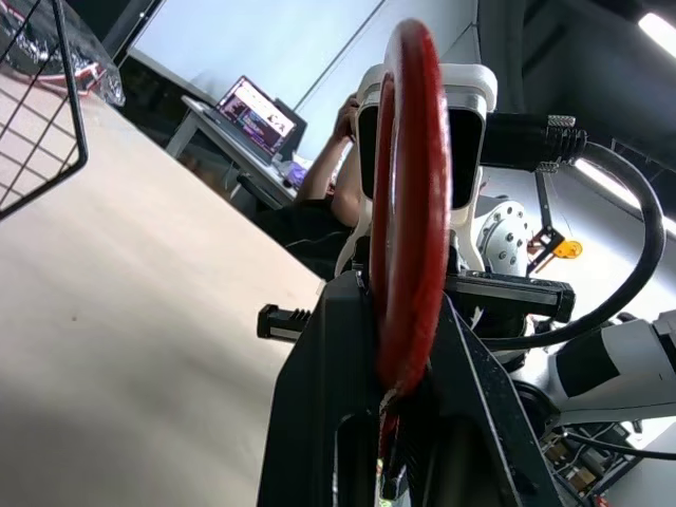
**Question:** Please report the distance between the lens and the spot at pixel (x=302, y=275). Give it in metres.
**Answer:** about 0.536 m

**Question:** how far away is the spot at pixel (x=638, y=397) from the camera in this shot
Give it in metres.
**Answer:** about 0.278 m

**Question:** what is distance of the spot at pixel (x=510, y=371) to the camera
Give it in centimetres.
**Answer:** about 30.8 cm

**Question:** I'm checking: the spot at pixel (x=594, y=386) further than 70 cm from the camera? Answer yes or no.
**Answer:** no

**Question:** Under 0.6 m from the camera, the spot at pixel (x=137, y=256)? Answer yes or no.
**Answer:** yes

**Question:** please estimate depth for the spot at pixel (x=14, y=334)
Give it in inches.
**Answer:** about 7.3 in

